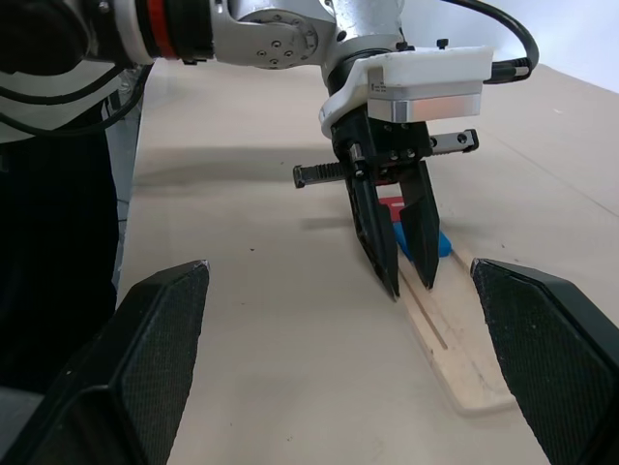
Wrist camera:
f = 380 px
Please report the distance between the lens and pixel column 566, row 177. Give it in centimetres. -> 34.8
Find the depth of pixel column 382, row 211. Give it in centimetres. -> 22.6
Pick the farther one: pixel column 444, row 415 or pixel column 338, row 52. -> pixel column 338, row 52
